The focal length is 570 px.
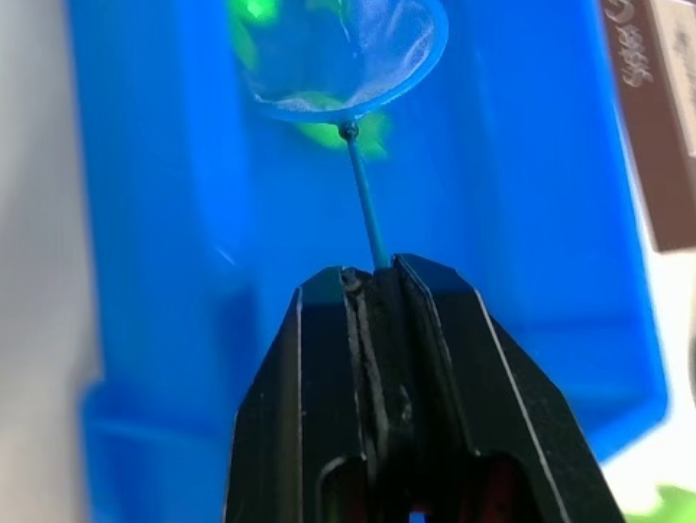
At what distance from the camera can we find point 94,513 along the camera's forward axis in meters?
0.152

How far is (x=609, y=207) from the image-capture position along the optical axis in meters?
0.230

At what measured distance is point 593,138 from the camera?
0.753 ft

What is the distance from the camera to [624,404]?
8.65 inches

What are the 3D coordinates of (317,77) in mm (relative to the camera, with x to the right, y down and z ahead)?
(-10, -59, 181)

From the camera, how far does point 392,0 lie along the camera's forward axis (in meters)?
0.180

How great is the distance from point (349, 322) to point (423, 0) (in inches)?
5.59

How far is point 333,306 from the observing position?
75mm

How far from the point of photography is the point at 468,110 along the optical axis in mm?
256

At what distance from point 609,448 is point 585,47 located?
0.152 metres

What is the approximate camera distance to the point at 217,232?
0.100 meters

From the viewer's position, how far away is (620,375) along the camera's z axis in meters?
0.232

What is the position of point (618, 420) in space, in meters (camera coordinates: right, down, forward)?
(0.097, 0.057, 0.206)

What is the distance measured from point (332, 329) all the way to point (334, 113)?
114 mm

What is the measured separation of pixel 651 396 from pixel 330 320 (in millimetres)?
198

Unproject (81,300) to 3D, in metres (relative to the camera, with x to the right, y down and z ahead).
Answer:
(-0.079, 0.012, 0.162)
